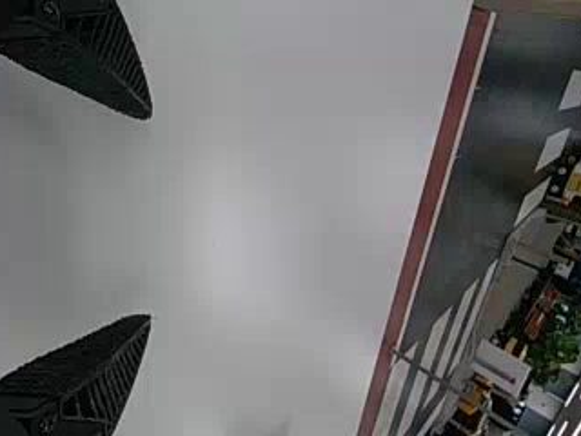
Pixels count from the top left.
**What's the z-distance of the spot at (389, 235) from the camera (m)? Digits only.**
0.56

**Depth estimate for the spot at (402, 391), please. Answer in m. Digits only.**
4.40

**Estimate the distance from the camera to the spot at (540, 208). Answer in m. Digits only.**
7.34

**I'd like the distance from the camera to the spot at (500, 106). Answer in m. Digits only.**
3.36

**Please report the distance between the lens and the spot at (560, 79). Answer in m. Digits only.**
4.74

